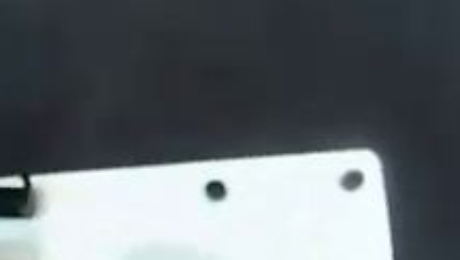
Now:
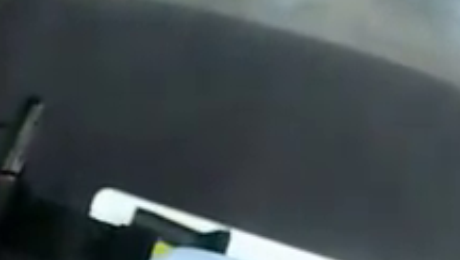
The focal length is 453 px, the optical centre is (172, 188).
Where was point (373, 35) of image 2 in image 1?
out of view
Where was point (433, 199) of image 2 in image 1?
[278, 56]
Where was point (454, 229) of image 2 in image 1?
[317, 77]
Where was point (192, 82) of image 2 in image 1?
[0, 55]
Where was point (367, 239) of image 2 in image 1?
[209, 127]
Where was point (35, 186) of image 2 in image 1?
out of view
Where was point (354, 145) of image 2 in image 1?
[168, 40]
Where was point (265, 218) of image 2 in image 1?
[91, 149]
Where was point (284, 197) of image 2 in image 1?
[105, 120]
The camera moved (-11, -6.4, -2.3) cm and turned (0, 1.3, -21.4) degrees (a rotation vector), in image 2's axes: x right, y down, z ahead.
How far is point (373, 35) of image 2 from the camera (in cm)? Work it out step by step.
Same point in image 1: out of view, so can't triangulate
Depth ~ 112.3 cm
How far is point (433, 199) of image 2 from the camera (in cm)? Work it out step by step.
Same point in image 1: (278, 56)
Lens distortion: too large to triangulate
Depth ~ 30.3 cm
